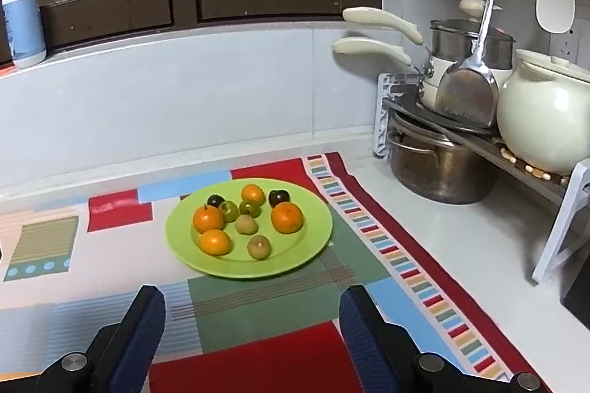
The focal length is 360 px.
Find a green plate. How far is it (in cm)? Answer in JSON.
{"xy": [293, 251], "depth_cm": 42.1}
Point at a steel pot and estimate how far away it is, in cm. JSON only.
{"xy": [438, 169], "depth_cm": 49.1}
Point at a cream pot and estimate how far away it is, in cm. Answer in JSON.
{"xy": [551, 116], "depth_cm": 28.1}
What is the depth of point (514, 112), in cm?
33.1
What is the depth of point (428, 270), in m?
0.389
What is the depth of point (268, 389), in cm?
27.9
